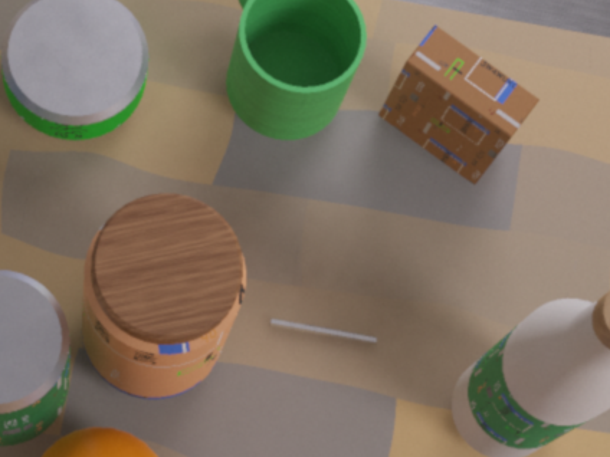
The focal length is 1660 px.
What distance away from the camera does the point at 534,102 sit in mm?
921

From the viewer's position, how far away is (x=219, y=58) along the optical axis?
0.995m

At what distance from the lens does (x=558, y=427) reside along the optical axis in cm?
84.5

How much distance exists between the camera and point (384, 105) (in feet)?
3.218

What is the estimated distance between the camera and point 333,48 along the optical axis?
991 millimetres
